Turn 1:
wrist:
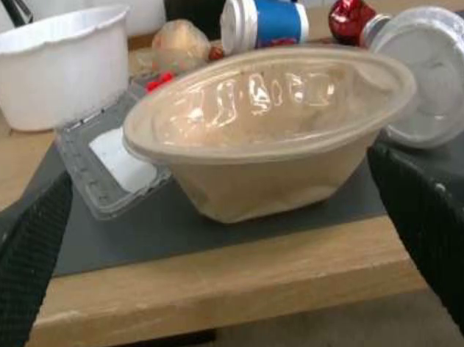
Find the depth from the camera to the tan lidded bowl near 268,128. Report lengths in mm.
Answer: 326
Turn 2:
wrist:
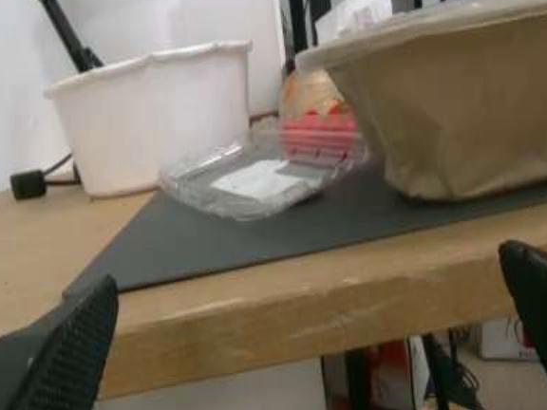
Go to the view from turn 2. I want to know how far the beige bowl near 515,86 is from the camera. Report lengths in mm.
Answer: 194
